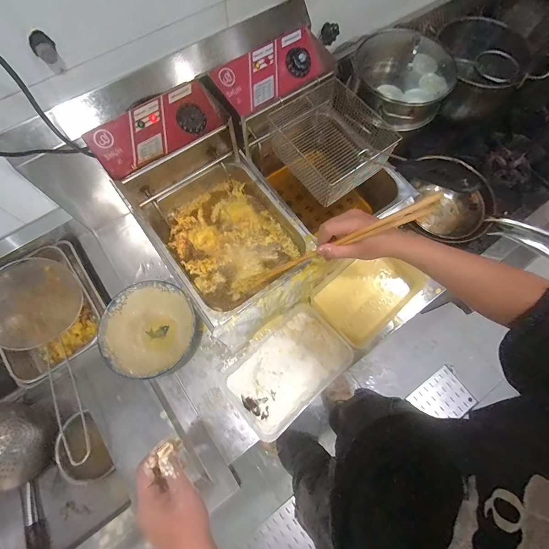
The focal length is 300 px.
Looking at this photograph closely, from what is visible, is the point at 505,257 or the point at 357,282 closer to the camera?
the point at 357,282

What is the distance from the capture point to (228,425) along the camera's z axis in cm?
65.8

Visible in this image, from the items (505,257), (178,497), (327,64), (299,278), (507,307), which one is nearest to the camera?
(178,497)

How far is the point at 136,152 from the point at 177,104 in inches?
5.02

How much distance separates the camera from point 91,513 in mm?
924

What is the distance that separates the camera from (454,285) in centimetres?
46.5

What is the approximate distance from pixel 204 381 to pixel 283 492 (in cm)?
109.2

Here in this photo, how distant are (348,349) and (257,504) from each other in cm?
118.2

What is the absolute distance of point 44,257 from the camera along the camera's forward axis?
0.741 m

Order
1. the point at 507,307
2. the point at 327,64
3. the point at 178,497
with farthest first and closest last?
the point at 327,64 > the point at 507,307 > the point at 178,497

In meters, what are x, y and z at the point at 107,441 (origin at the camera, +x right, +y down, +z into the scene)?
(-0.383, 0.384, 0.686)

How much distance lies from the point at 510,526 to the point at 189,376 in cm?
59.2

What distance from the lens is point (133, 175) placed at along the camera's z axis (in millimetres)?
566

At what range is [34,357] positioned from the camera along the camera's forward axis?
719 millimetres

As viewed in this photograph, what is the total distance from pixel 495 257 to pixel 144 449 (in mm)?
1100

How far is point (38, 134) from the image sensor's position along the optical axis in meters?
0.571

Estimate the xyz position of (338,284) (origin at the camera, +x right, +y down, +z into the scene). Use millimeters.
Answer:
(157, 25, 732)

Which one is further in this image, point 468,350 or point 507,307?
point 468,350

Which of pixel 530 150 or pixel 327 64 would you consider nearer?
pixel 327 64

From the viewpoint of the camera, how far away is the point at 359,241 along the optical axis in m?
0.451

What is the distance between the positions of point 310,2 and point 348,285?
1220mm

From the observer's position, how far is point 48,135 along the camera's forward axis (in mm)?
582

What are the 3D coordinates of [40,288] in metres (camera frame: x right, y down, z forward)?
(-0.577, 0.034, 0.735)
